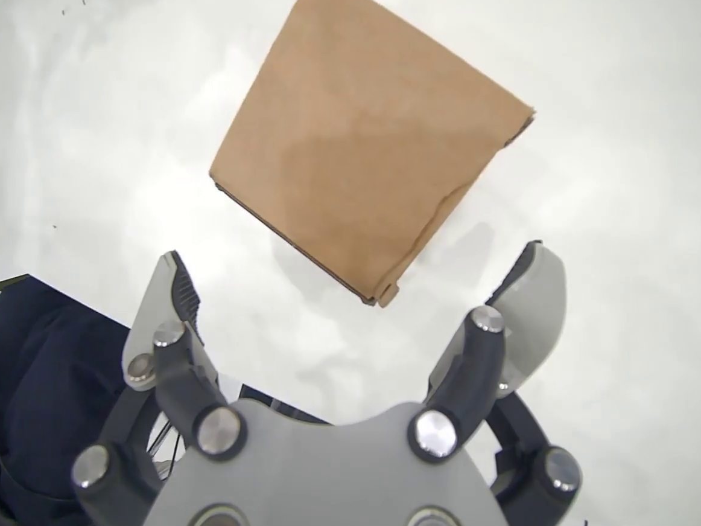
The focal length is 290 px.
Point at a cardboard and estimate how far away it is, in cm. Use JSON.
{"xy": [362, 131], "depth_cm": 9.6}
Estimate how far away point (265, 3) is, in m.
0.17
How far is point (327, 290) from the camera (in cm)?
20.4
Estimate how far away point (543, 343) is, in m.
0.07
